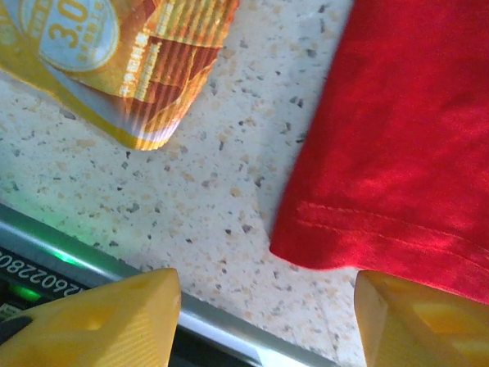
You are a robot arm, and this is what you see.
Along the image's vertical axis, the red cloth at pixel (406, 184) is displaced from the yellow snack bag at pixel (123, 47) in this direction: down.
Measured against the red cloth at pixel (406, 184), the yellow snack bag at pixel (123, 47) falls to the left in the image.
